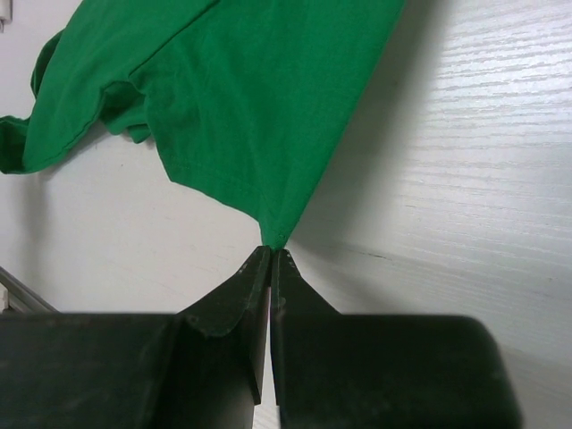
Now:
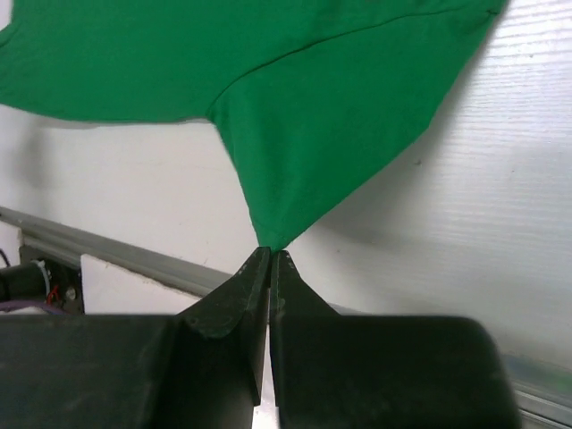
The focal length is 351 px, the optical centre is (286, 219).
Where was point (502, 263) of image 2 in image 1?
out of view
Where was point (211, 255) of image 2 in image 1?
hidden
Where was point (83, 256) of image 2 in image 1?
hidden
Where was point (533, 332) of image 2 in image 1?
out of view
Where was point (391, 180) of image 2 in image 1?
hidden
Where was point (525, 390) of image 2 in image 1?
out of view
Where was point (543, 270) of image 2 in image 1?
out of view
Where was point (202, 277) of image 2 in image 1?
hidden
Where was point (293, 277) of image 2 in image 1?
on the gripper
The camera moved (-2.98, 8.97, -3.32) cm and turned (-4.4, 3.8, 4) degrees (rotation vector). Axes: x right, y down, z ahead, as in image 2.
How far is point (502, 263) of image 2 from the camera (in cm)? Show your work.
Same point in image 1: out of view, so can't triangulate
Depth by eye ≈ 19.2 cm
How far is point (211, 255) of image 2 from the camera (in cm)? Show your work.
Same point in image 1: hidden, so can't triangulate
Depth by eye ≈ 32.0 cm
